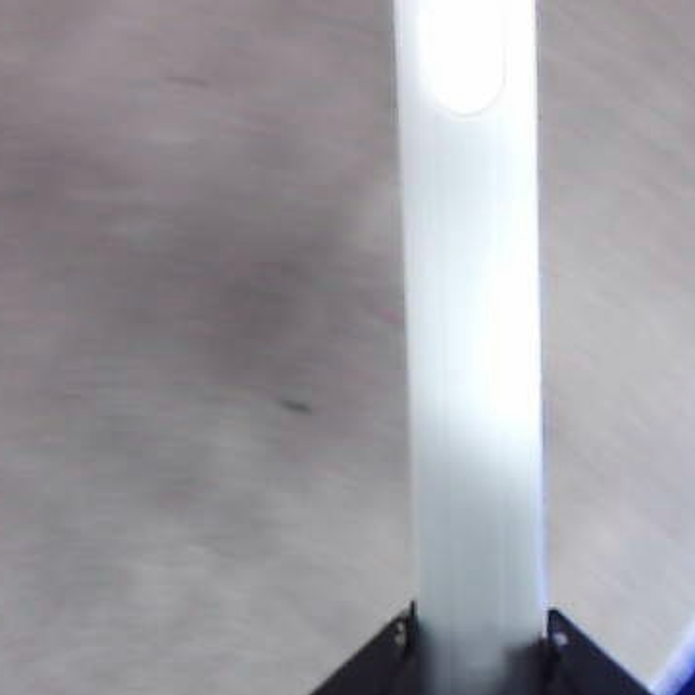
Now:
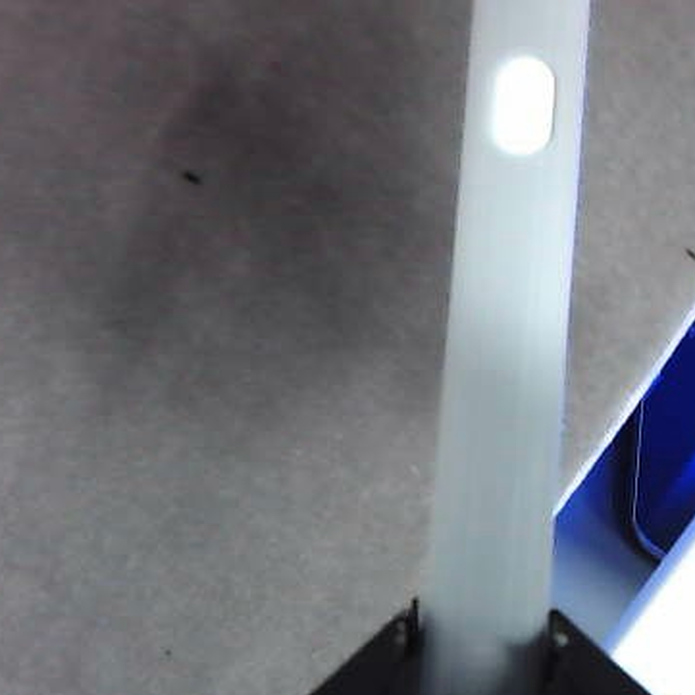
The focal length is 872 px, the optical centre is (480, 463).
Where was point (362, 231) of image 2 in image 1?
hidden
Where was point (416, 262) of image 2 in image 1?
hidden
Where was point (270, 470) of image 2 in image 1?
hidden
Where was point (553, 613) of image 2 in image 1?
on the gripper
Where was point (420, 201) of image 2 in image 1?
hidden
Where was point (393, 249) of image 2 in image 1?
hidden
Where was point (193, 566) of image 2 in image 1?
out of view
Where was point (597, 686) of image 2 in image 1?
on the gripper
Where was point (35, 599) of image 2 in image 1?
out of view
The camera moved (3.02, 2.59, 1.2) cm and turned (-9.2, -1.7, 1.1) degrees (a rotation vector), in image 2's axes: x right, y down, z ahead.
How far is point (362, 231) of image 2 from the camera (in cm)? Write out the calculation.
Same point in image 1: hidden, so can't triangulate
Depth by eye: about 27.2 cm
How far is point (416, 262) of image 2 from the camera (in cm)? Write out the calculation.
Same point in image 1: hidden, so can't triangulate
Depth by eye: about 27.2 cm
